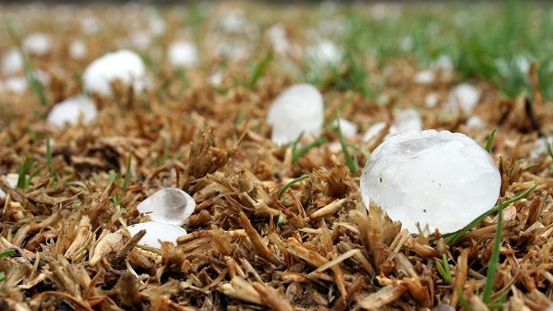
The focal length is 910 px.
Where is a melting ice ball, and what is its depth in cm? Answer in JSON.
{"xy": [431, 180], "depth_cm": 25.5}
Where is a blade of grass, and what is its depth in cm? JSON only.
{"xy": [494, 260], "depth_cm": 23.8}
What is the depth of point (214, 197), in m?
0.305
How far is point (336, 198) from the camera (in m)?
0.294
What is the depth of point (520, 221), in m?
0.273
